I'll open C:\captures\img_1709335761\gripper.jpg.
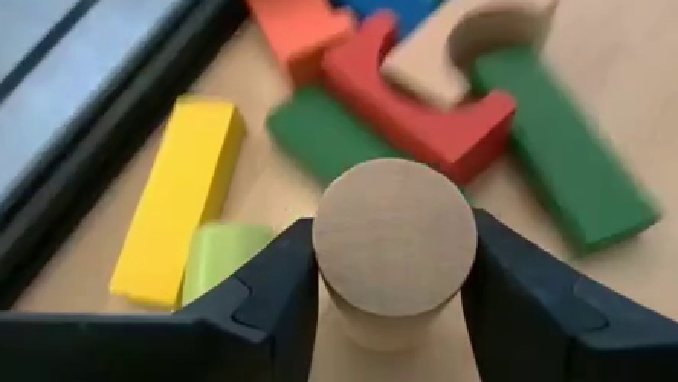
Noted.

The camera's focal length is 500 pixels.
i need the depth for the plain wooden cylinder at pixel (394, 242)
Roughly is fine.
approx. 8 cm

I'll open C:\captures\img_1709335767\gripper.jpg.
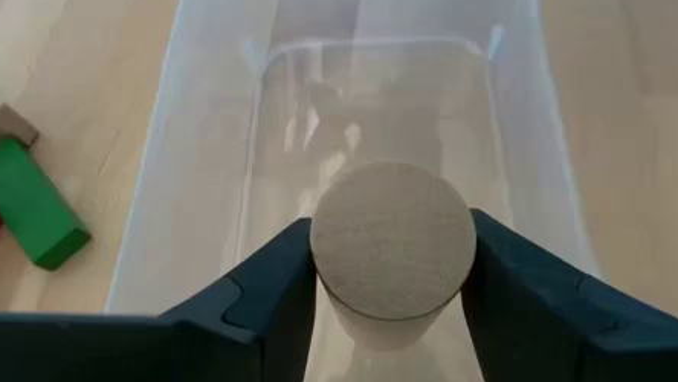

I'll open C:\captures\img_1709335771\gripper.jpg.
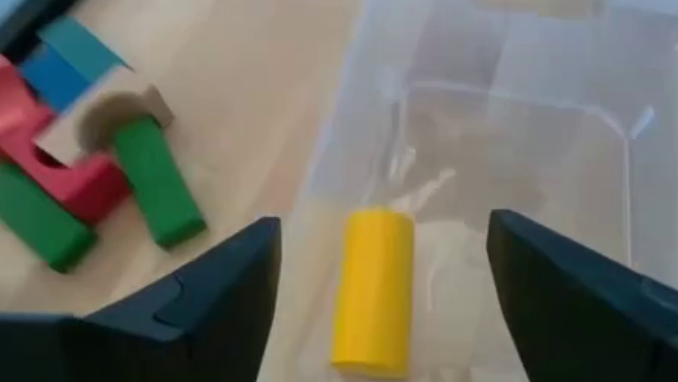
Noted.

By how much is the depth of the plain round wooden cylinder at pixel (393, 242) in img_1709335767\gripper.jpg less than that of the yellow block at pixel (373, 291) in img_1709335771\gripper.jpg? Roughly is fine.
11 cm

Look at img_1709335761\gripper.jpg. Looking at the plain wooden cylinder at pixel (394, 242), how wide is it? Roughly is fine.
approx. 3 cm

